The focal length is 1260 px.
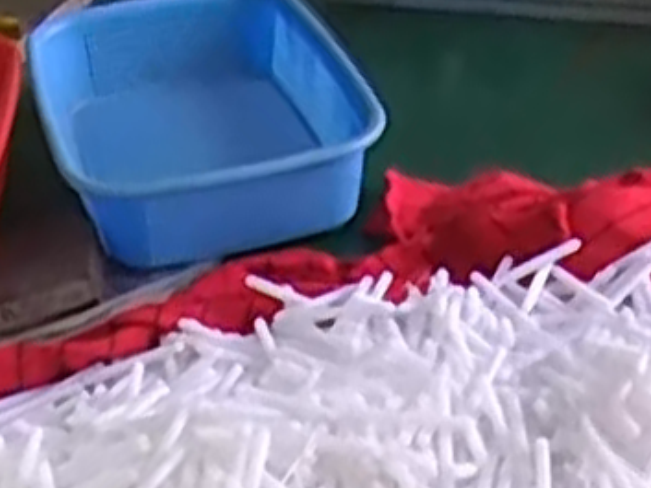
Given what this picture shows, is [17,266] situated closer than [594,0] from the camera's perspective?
Yes

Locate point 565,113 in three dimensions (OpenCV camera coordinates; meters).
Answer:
(0.196, -0.107, 1.051)

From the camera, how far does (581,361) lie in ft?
2.024

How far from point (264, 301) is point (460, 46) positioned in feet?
1.469

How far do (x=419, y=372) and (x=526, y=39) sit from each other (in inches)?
19.19

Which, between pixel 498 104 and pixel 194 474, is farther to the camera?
pixel 498 104

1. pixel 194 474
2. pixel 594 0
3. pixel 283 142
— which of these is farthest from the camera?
pixel 594 0

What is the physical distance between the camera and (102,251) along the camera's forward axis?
2.559 feet

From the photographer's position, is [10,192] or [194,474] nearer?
[194,474]

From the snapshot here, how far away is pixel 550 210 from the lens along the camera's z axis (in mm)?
739

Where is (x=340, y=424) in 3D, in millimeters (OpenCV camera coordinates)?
(7, 83, 579)

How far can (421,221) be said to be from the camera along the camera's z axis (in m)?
0.781

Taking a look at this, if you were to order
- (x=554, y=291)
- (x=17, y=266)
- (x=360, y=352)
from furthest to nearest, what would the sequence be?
(x=17, y=266), (x=554, y=291), (x=360, y=352)

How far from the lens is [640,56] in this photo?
98.6 cm

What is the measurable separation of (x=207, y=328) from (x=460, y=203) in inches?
7.31

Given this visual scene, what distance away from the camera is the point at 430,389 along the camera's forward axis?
59.6 centimetres

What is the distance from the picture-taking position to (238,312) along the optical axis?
0.705 m

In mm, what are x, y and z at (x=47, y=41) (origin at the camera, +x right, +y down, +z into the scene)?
(-201, -147, 905)

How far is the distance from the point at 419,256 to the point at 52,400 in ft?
0.749

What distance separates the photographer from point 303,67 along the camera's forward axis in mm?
913

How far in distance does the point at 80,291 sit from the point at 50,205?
103 mm

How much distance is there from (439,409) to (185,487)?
0.123m

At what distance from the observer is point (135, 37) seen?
922 millimetres
